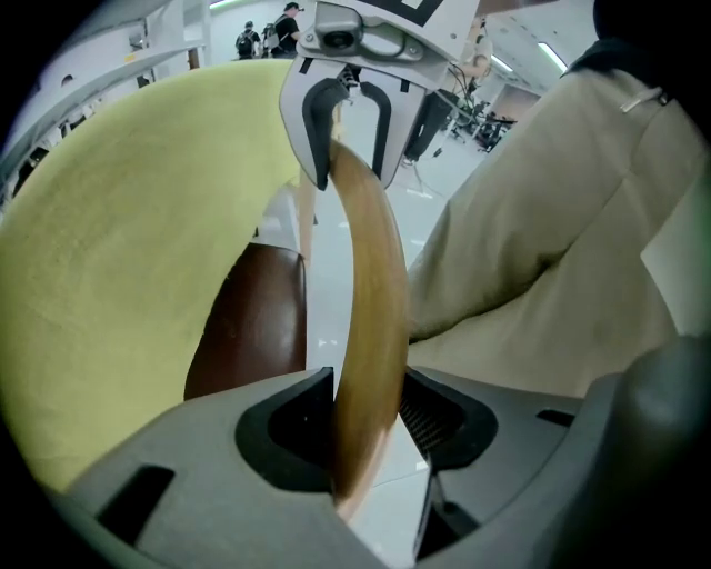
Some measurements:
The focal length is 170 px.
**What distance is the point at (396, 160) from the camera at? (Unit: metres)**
around 0.114 m

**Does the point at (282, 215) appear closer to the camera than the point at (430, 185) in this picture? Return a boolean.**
true

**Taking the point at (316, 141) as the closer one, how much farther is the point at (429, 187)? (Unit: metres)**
around 1.365 m

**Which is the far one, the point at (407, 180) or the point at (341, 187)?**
the point at (407, 180)

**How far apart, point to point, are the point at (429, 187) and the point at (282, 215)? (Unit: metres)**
around 1.496 m

